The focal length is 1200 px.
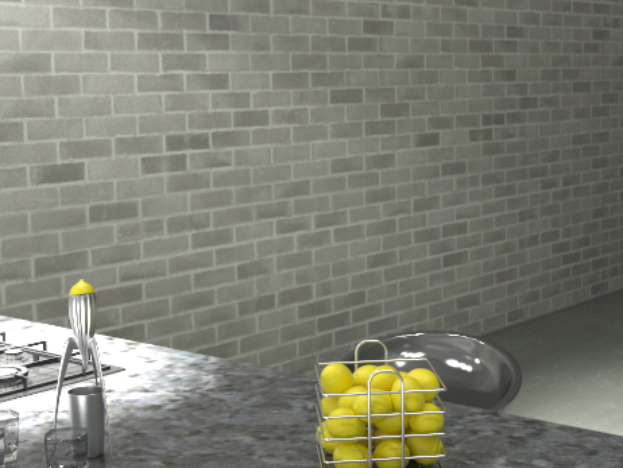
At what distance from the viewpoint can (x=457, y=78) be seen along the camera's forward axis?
22.1 ft

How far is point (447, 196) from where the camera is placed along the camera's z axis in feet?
22.2

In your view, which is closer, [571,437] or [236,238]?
[571,437]

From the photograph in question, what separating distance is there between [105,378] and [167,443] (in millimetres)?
478

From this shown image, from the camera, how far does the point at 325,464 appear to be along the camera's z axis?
1899 millimetres

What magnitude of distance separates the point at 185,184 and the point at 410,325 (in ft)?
6.09

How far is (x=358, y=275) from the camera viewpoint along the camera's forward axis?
20.4 ft

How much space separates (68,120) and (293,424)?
2929mm

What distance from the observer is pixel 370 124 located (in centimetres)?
619

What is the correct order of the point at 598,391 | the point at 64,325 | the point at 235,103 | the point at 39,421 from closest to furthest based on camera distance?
the point at 39,421
the point at 64,325
the point at 235,103
the point at 598,391

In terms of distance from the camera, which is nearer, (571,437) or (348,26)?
(571,437)

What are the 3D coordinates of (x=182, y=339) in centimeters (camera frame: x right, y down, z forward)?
(-56, 46, 533)

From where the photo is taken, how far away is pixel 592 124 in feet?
26.1

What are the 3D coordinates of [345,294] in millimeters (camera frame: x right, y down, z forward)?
(178, 311, 6146)

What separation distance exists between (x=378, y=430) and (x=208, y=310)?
3593mm

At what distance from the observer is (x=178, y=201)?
5248 mm

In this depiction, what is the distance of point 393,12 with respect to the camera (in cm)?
626

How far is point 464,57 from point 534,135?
0.92 meters

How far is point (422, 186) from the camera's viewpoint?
6.57 metres

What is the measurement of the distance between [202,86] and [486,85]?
88.8 inches

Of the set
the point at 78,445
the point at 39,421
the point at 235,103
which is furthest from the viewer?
the point at 235,103

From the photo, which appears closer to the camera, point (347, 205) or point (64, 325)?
point (64, 325)

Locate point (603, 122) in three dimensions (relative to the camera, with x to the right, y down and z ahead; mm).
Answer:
(2006, -769, 8078)
